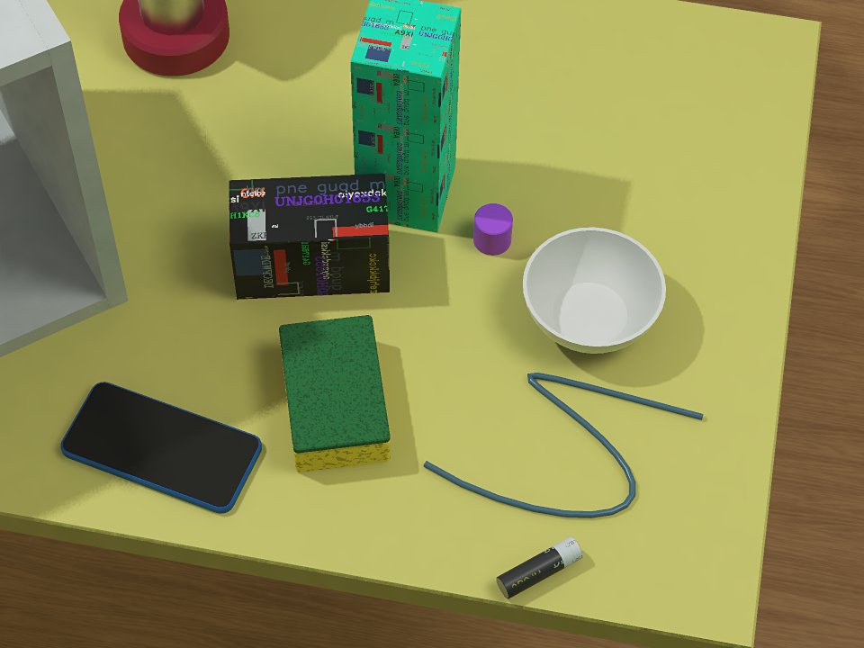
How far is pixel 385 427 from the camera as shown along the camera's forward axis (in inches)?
57.39

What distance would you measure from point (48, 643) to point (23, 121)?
2.386 feet

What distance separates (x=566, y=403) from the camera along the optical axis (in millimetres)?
1514

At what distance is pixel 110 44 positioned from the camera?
5.597ft

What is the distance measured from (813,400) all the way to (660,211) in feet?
2.280

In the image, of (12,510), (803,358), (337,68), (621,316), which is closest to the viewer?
(12,510)

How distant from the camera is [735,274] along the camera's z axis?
1581mm

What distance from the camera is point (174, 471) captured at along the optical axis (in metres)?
1.468

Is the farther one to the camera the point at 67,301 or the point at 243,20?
the point at 243,20

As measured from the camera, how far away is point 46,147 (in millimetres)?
1491

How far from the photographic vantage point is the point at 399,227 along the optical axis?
1.603m

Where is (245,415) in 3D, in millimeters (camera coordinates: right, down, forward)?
(-145, 71, 1505)

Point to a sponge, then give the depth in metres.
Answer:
[335,393], 1.473 metres

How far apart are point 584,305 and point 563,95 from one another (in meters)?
0.221

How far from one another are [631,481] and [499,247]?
0.766ft

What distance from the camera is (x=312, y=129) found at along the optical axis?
65.26 inches

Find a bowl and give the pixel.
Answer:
[593, 289]

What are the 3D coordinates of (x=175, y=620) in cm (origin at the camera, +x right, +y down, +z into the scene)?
(-27.6, 31.9, 207.9)

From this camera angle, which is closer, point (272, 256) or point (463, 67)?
point (272, 256)
